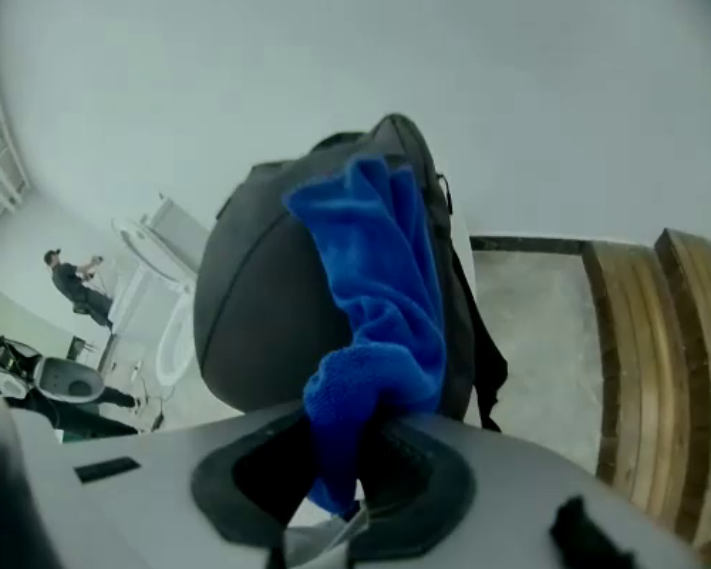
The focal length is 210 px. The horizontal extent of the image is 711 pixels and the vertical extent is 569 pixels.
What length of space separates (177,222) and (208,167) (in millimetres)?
404

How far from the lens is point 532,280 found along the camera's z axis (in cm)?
72.2

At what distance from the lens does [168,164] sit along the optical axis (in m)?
0.777

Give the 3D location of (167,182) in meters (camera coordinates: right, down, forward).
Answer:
(-1.046, -0.596, 0.890)

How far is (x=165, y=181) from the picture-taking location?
88.3 centimetres

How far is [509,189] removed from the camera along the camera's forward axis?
606 millimetres

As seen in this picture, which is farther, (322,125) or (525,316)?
(525,316)

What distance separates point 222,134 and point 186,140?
0.219 meters

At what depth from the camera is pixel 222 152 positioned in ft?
2.325

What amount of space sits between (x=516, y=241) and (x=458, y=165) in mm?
391

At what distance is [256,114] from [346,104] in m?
0.306

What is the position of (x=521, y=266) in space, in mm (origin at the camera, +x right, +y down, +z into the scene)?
(664, -76, 756)

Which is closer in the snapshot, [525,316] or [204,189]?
[525,316]

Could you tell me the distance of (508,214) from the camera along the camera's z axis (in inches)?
26.56

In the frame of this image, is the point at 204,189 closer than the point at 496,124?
No

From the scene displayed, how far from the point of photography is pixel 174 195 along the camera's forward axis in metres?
0.967

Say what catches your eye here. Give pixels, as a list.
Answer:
- fluffy blue microfibre cloth (376, 303)

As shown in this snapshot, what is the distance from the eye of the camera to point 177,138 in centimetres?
65.3
